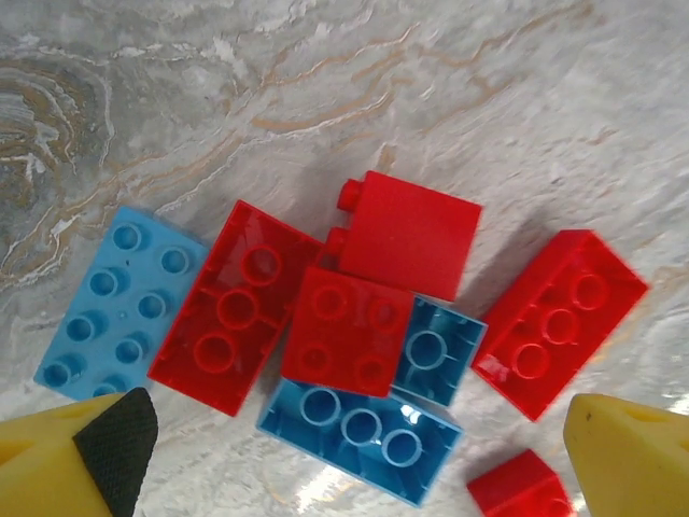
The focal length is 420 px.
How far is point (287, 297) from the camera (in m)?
0.139
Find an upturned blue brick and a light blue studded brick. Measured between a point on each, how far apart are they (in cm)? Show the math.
Upturned blue brick: pixel (361, 425), depth ≈ 14.5 cm
Light blue studded brick: pixel (118, 302), depth ≈ 13.4 cm
Gap across the image ≈ 8.9 cm
Depth gap = 14.5 - 13.4 = 1.1 cm
Distance = √(gap across the image² + depth gap²) = √(8.9² + 1.1²) = 9.0 cm
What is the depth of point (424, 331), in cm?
14.1
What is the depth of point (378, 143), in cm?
15.8
